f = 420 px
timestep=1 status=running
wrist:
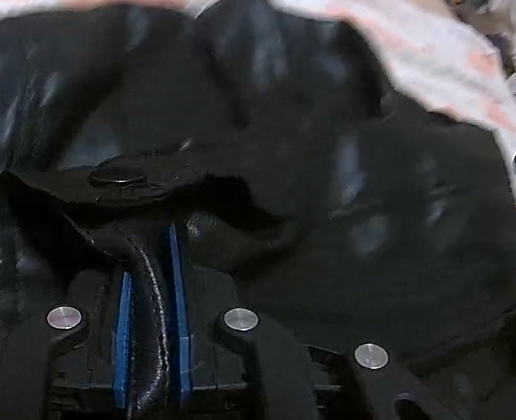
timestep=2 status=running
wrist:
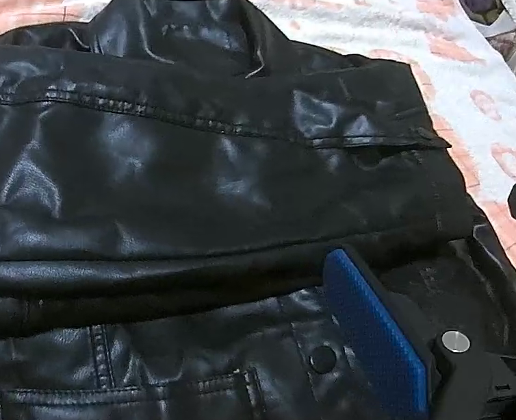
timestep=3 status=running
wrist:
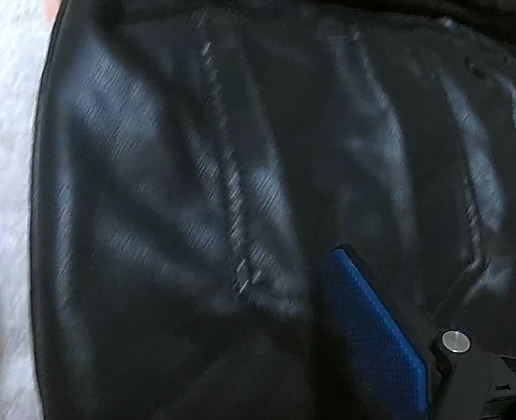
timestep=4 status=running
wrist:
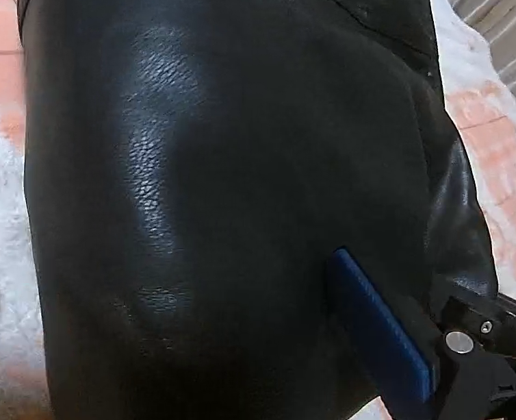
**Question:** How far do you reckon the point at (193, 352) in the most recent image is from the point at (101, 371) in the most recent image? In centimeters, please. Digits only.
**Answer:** 2.3

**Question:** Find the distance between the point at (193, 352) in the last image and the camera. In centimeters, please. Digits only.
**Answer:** 8.6

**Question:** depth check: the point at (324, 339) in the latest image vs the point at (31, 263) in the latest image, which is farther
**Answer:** point at (31, 263) in the latest image

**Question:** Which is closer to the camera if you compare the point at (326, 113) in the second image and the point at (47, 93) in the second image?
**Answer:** point at (47, 93) in the second image

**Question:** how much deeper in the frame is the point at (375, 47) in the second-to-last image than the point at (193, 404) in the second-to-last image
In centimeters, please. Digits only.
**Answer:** 8.3

